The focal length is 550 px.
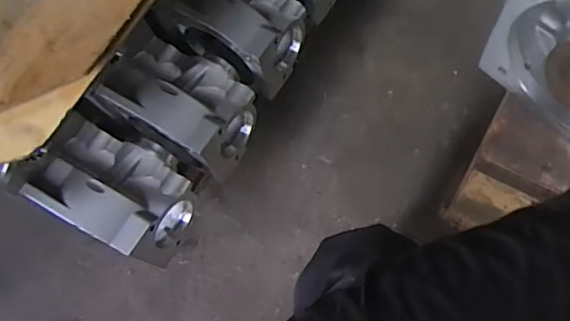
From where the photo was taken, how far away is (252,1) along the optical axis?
837mm

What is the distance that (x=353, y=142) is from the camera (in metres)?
1.067

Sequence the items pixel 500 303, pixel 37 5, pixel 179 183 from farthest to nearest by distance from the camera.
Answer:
pixel 179 183, pixel 37 5, pixel 500 303

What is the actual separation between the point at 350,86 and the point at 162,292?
1.760 feet

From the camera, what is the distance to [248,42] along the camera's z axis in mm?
805

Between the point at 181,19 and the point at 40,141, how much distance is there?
0.320m

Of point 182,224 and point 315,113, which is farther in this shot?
point 315,113

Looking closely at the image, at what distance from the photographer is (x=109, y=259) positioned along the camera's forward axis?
1.095 metres

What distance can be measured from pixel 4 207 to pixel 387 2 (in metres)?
0.850

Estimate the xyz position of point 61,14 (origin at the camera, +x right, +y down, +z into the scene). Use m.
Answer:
(-0.221, -0.145, 0.608)

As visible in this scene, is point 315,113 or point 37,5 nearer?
point 37,5

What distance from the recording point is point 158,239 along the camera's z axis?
0.823 meters

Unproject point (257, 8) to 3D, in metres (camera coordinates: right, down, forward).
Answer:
(-0.036, -0.220, 0.832)

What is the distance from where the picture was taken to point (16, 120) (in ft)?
2.040

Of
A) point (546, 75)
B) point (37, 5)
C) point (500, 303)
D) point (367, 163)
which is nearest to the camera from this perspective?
point (500, 303)

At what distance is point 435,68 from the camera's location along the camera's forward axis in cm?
107.9

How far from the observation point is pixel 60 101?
1.981ft

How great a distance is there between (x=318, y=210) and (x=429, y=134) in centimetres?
26.4

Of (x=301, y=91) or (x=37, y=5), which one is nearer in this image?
(x=37, y=5)

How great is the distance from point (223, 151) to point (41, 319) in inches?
21.71

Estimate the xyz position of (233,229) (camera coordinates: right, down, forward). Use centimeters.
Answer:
(-9.2, 12.9, 103.1)

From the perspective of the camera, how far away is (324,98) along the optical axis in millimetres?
1107

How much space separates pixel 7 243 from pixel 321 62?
2.308 ft
